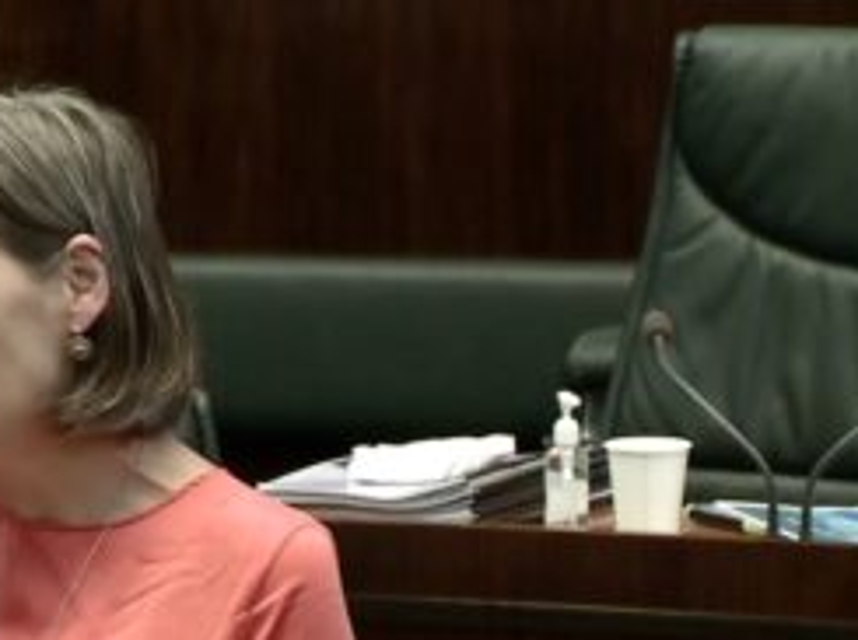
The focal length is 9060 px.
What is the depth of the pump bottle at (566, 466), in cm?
892.2
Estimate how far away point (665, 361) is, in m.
9.492
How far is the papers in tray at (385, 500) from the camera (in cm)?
893.0
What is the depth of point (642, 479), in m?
8.867
